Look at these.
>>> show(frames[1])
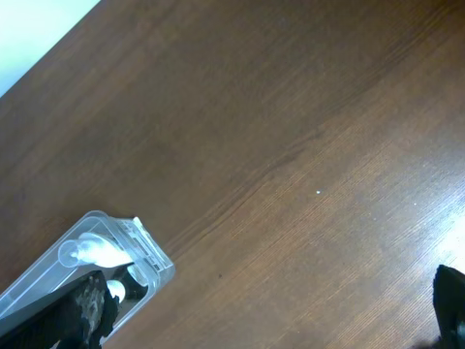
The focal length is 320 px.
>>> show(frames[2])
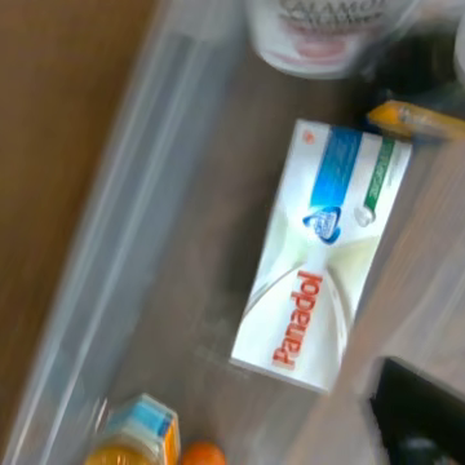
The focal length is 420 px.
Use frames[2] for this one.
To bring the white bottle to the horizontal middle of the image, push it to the left.
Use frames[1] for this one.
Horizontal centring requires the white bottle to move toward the right.
